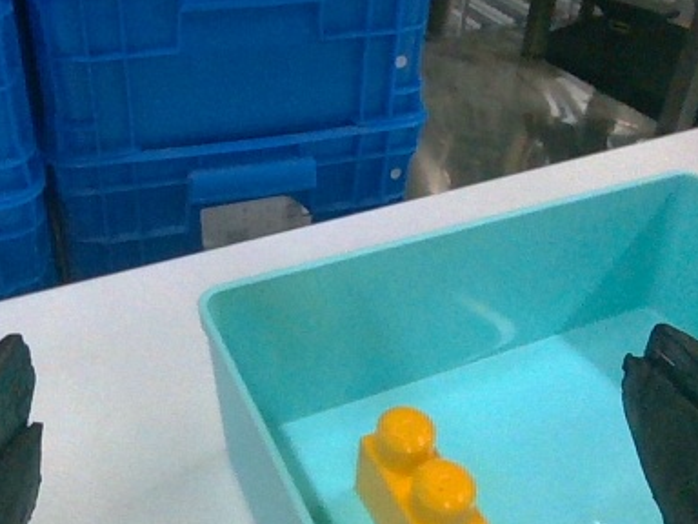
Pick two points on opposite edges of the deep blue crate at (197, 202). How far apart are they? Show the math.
Physical size ~ 30.0 cm
Endpoints: (63, 222), (406, 171)
Size in pixels = sqrt((406 - 63)**2 + (222 - 171)**2) = 347 px
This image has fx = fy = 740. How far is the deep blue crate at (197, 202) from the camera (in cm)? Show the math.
Distance = focal length * physical size / size in pixels = 740 * 30.0 / 347 = 64.0 cm
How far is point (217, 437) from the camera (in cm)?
39.4
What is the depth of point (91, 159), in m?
0.563
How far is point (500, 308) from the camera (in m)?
0.430
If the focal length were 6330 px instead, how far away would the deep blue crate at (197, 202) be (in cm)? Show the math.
Distance = focal length * physical size / size in pixels = 6330 * 30.0 / 347 = 547.3 cm
